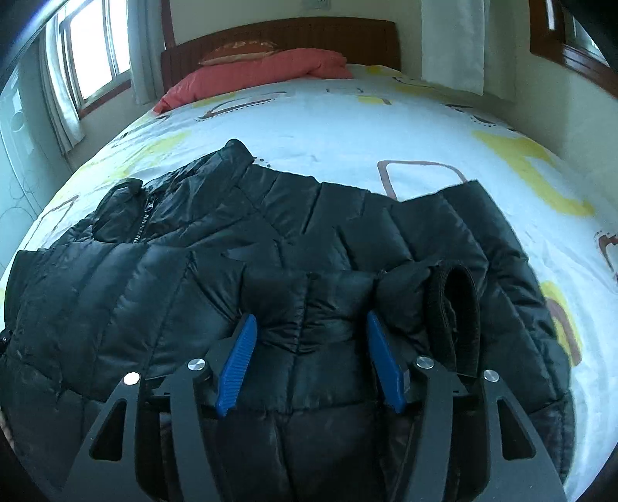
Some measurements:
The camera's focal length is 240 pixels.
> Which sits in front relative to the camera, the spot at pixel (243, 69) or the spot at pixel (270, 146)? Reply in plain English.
In the depth comparison of the spot at pixel (243, 69) and the spot at pixel (270, 146), the closer one is the spot at pixel (270, 146).
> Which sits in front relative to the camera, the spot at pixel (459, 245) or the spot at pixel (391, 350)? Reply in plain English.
In the depth comparison of the spot at pixel (459, 245) and the spot at pixel (391, 350), the closer one is the spot at pixel (391, 350).
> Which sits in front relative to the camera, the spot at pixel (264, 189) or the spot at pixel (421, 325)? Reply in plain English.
In the depth comparison of the spot at pixel (264, 189) and the spot at pixel (421, 325), the closer one is the spot at pixel (421, 325).
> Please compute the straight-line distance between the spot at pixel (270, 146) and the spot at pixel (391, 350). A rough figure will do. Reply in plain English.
The Euclidean distance from the spot at pixel (270, 146) to the spot at pixel (391, 350) measures 303 mm.
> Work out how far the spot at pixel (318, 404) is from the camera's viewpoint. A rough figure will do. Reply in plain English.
The z-distance from the camera to the spot at pixel (318, 404) is 91 mm.
